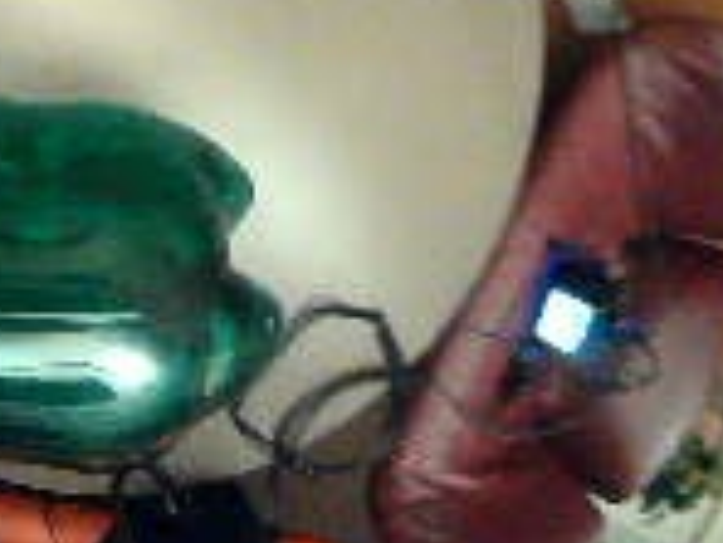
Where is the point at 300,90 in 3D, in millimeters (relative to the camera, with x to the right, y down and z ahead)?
(-45, -133, 249)

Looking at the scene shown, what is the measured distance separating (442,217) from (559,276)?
0.882ft

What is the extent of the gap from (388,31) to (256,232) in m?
0.203

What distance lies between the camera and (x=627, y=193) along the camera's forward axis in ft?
2.106

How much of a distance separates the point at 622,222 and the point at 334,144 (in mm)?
682

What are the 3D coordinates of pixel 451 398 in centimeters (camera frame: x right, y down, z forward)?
(11.8, 17.3, 49.9)

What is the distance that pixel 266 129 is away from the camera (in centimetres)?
24.8

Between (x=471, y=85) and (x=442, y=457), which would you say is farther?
(x=442, y=457)

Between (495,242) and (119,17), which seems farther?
(495,242)

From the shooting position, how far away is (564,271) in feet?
1.777

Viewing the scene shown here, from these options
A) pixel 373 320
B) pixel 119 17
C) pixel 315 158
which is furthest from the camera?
pixel 373 320

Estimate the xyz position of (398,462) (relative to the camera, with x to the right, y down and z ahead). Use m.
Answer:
(0.049, 0.250, 0.478)

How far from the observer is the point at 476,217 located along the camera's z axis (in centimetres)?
42.8

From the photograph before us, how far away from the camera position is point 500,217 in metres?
0.456

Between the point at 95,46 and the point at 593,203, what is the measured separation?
68.6 cm

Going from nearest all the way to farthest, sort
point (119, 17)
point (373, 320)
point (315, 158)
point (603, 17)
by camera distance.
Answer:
point (119, 17) → point (315, 158) → point (373, 320) → point (603, 17)

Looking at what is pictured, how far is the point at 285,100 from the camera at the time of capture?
0.246 m

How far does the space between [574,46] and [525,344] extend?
2.143ft

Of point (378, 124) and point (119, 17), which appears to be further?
point (378, 124)

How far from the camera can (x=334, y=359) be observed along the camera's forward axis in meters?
0.394

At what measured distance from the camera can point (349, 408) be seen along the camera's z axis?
44.0 cm

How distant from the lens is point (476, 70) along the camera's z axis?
0.340 meters

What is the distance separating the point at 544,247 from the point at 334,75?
397mm
